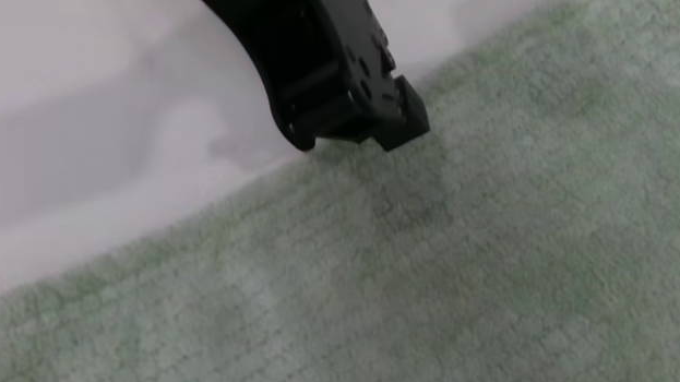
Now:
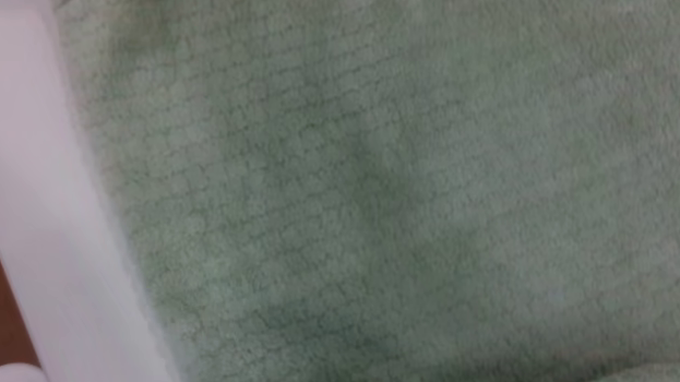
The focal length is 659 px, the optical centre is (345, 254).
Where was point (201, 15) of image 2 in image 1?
[81, 372]
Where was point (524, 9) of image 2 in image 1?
[460, 262]
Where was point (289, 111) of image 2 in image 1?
out of view
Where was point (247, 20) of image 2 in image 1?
[134, 362]
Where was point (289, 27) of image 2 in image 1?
[183, 358]
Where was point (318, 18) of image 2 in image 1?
[216, 337]
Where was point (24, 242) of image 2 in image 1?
out of view
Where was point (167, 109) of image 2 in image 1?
out of view
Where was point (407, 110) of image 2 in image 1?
out of view
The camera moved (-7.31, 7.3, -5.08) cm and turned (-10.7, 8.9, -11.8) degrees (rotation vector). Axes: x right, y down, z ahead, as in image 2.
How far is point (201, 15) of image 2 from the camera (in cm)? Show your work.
In image 1: (81, 372)
Lens distortion: small
With the camera's turn undone = (81, 372) rotated by (10.7, -8.9, 11.8) degrees = (-51, 181)
Disparity in x = -51 - 201 = -252 px
Pixels from centre = -51 - 345 = -396 px
Depth = (focal length * move right - pixels from centre * move ahead) / disparity = (659 * (-7.31) - (-396) * (-5.08)) / (-252) = (-4817.29 - 2011.68) / (-252) = -6828.97 / (-252) = 27.1 cm
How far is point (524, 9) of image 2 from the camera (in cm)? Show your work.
In image 1: (460, 262)
Lens distortion: small
With the camera's turn undone = (460, 262) rotated by (10.7, -8.9, 11.8) degrees = (366, 152)
Disparity in x = 366 - 524 = -158 px
Pixels from centre = 366 - 345 = 21 px
Depth = (focal length * move right - pixels from centre * move ahead) / disparity = (659 * (-7.31) - 21 * (-5.08)) / (-158) = (-4817.29 - (-106.68)) / (-158) = -4710.61 / (-158) = 29.8 cm
